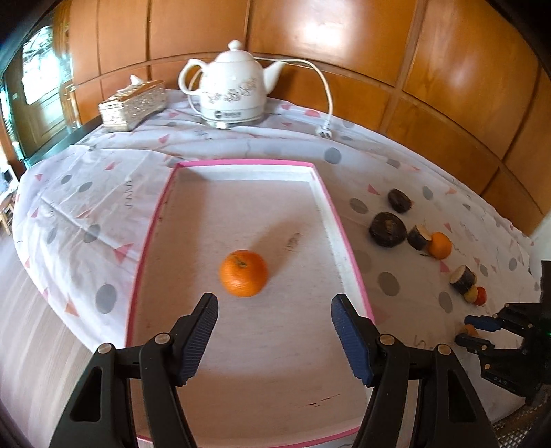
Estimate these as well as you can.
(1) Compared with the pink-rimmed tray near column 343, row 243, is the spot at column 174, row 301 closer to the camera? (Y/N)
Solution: Y.
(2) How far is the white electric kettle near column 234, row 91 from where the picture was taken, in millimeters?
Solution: 330 millimeters.
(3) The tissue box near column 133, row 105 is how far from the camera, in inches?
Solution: 13.9 inches.
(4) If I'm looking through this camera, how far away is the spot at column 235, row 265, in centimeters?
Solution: 15.8 centimeters.
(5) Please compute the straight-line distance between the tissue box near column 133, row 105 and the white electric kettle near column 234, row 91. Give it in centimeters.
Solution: 27.4 centimeters.
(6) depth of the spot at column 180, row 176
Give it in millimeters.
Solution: 254 millimeters.
